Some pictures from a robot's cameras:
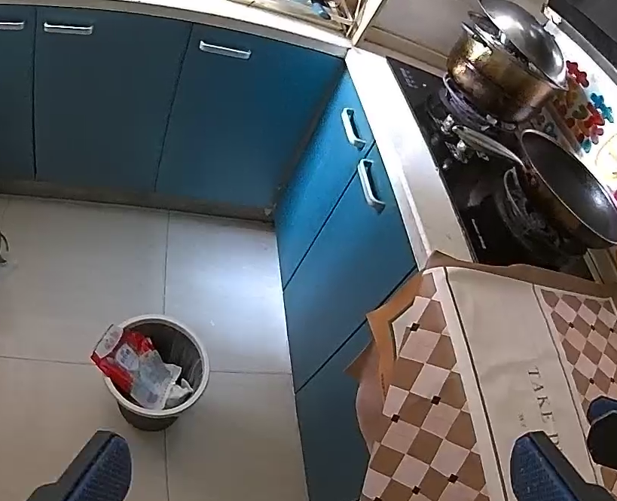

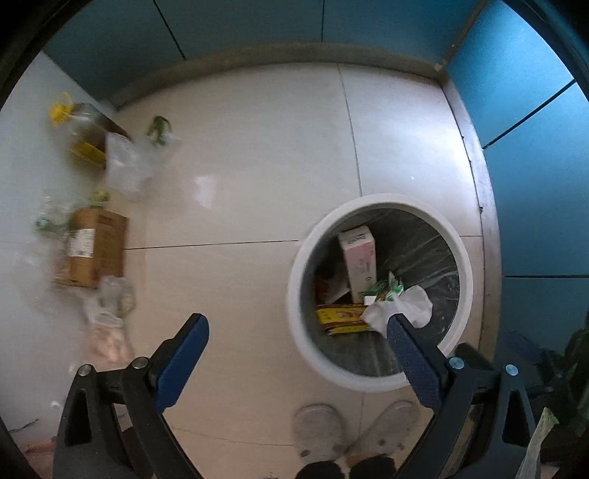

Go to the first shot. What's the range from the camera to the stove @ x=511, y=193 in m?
I'd estimate 0.838 meters.
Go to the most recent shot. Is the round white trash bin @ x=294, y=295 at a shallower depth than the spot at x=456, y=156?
Yes.
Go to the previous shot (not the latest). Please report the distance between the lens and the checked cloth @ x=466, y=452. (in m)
Around 0.550 meters.
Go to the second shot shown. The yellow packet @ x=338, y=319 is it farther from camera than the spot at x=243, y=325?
No.
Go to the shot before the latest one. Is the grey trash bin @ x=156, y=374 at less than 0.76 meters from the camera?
No.
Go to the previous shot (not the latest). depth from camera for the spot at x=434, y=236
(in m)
The camera is 0.738 meters from the spot at x=434, y=236.
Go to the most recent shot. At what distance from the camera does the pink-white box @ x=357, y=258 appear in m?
Looks like 0.310 meters.
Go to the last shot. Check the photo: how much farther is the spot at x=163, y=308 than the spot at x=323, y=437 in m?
The spot at x=163, y=308 is 0.104 meters farther back.
